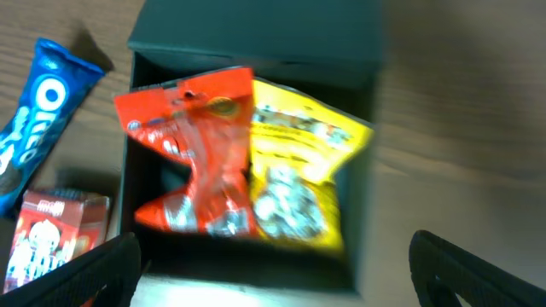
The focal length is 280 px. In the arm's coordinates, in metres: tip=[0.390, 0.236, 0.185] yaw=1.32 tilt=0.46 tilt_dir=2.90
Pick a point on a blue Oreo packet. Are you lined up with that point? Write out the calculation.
Blue Oreo packet: at (63, 77)
Spot straight below the gripper: (272, 194)
Offset right in the image ≈ -0.198 m
Offset up in the image ≈ 0.110 m
Image right, in the arm's axes = (cos(yaw), sin(yaw)) = (cos(1.32), sin(1.32)) = (0.248, 0.969)
Image up, in the arm's axes = (-sin(yaw), cos(yaw)) = (-0.969, 0.248)
Move = offset right × image right + offset up × image up = -0.198 × (0.248, 0.969) + 0.110 × (-0.969, 0.248) = (-0.156, -0.165) m
Target = tip + move = (0.390, 0.236) + (-0.156, -0.165) = (0.234, 0.071) m
Distance to move = √((-0.156)² + (-0.165)²) = 0.227 m
Lined up (within 0.02 m)? 0.227 ≥ 0.02, so no
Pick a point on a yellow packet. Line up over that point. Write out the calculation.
Yellow packet: at (308, 136)
Spot straight below the gripper: (272, 194)
Offset right in the image ≈ 0.032 m
Offset up in the image ≈ 0.054 m
Image right, in the arm's axes = (cos(yaw), sin(yaw)) = (cos(1.32), sin(1.32)) = (0.248, 0.969)
Image up, in the arm's axes = (-sin(yaw), cos(yaw)) = (-0.969, 0.248)
Move = offset right × image right + offset up × image up = 0.032 × (0.248, 0.969) + 0.054 × (-0.969, 0.248) = (-0.044, 0.044) m
Target = tip + move = (0.390, 0.236) + (-0.044, 0.044) = (0.346, 0.280) m
Distance to move = √((-0.044)² + 0.044²) = 0.062 m
Lined up already (within 0.02 m)? 0.062 ≥ 0.02, so no
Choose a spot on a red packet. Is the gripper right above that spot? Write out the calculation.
Red packet: at (186, 118)
Spot straight below the gripper: (272, 194)
Offset right in the image ≈ -0.070 m
Offset up in the image ≈ 0.067 m
Image right, in the arm's axes = (cos(yaw), sin(yaw)) = (cos(1.32), sin(1.32)) = (0.248, 0.969)
Image up, in the arm's axes = (-sin(yaw), cos(yaw)) = (-0.969, 0.248)
Move = offset right × image right + offset up × image up = -0.070 × (0.248, 0.969) + 0.067 × (-0.969, 0.248) = (-0.082, -0.051) m
Target = tip + move = (0.390, 0.236) + (-0.082, -0.051) = (0.308, 0.185) m
Distance to move = √((-0.082)² + (-0.051)²) = 0.097 m
Lined up (within 0.02 m)? 0.097 ≥ 0.02, so no
